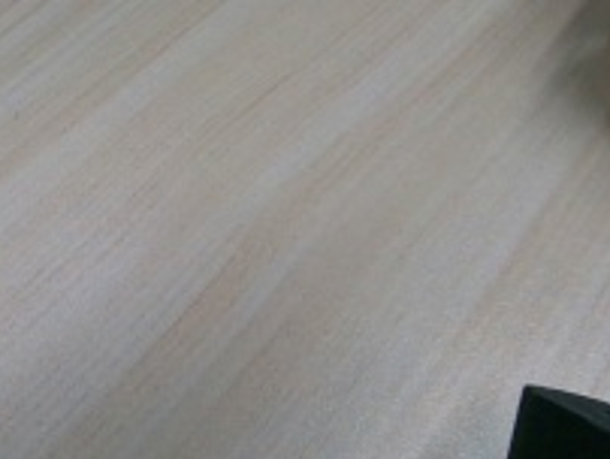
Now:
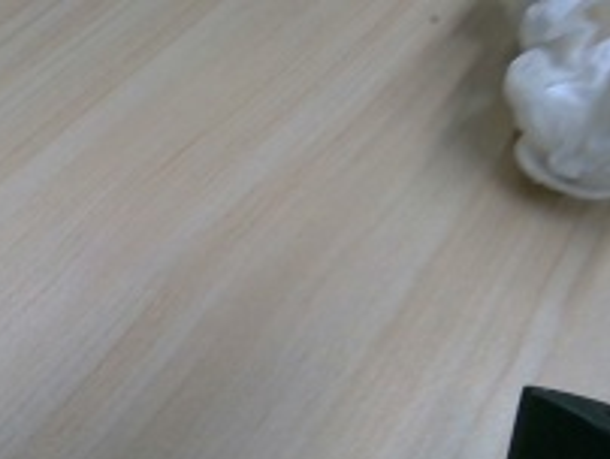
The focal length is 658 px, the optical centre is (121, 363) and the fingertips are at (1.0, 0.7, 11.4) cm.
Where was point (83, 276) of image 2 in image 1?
[159, 227]
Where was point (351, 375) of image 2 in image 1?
[452, 339]
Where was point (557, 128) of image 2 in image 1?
out of view
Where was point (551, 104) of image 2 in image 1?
out of view
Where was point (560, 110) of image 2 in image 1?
out of view
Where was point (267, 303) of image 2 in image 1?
[358, 259]
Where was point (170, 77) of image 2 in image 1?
[251, 15]
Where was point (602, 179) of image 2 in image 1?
out of view
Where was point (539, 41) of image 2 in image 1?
out of view
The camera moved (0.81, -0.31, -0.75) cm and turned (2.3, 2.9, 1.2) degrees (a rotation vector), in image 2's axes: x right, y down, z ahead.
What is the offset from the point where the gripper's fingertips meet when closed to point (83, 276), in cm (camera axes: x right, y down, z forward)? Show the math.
Same point in image 1: (159, 227)
Lens distortion: small
With the camera's turn undone = (159, 227) rotated by (-2.3, -2.9, -1.2) degrees = (123, 254)
Parallax in x = 123 − 83 = 40 px
Pixels from centre = 123 − 121 = 2 px
Depth = (focal length × move right − pixels from centre × move ahead) / parallax = (658 × 0.81 − 2 × (-0.75)) / 40 = (532.98 − (-1.5)) / 40 = 534.48 / 40 = 13.4 cm
Right of the camera = (x − centre x) × depth / focal length = (83 − 121) × 13.4 / 658 = -0.8 cm
Down from the camera = (y − centre y) × depth / focal length = (276 − 363) × 13.4 / 658 = -1.8 cm
From the fingertips = (right, down, depth) − fingertips = (-0.8, -1.8, 13.4) − (1.0, 0.7, 11.4) = (-1.8, -2.5, 2.0) cm
Between the fingers? no
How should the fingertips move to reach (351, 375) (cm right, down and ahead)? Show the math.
Same point in image 1: (452, 339)
Lens distortion: small
With the camera's turn undone = (452, 339) rotated by (-2.3, -2.9, -1.2) degrees = (411, 359)
Parallax in x = 411 − 351 = 60 px
Pixels from centre = 411 − 121 = 290 px
Depth = (focal length × move right − pixels from centre × move ahead) / parallax = (658 × 0.81 − 290 × (-0.75)) / 60 = (532.98 − (-217.5)) / 60 = 750.48 / 60 = 12.5 cm
Right of the camera = (x − centre x) × depth / focal length = (351 − 121) × 12.5 / 658 = 4.4 cm
Down from the camera = (y − centre y) × depth / focal length = (375 − 363) × 12.5 / 658 = 0.2 cm
From the fingertips = (right, down, depth) − fingertips = (4.4, 0.2, 12.5) − (1.0, 0.7, 11.4) = (3.4, -0.5, 1.1) cm
Between the fingers? maybe
